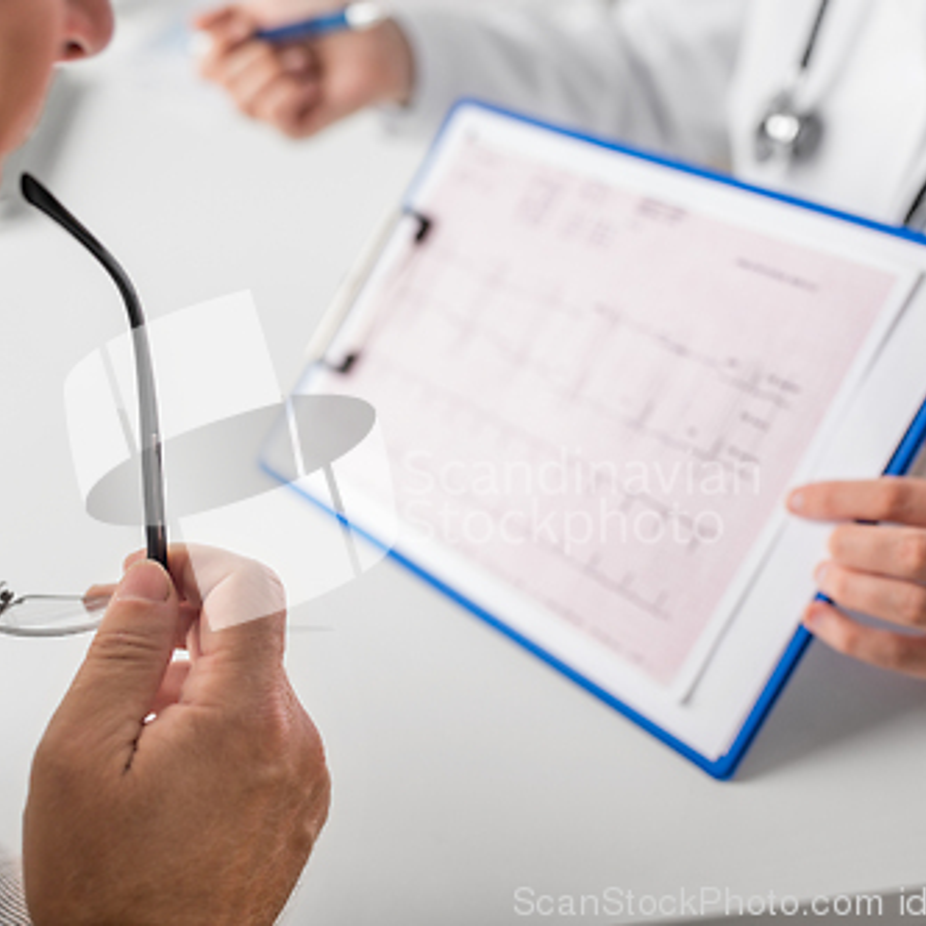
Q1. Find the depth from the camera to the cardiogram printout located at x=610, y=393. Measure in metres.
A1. 0.555 m.

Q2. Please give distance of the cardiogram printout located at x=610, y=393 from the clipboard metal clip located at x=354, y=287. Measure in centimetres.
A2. 13.5 cm.

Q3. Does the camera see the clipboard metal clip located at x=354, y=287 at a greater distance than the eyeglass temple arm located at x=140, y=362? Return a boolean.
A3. True

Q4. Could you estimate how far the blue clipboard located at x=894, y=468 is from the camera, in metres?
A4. 0.491 m.

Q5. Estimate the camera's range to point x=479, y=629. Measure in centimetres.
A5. 54.2 cm.

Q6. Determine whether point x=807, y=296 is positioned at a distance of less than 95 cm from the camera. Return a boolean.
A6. True

